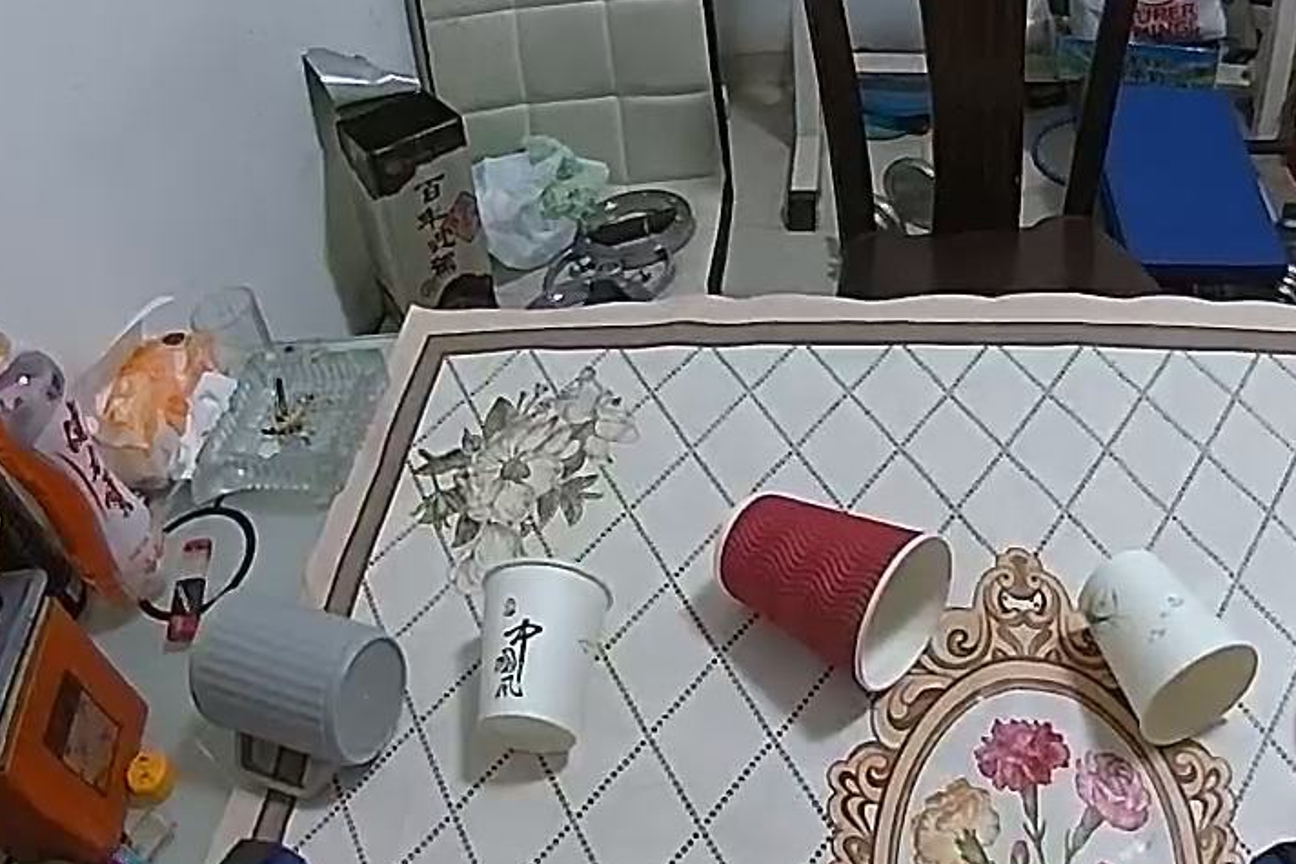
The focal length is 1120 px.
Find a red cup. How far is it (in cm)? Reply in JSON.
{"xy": [858, 588], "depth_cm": 57.0}
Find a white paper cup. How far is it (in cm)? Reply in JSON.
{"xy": [1182, 670], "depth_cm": 53.4}
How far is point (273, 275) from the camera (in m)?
1.112
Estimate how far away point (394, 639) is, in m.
0.664
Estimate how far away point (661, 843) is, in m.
0.567
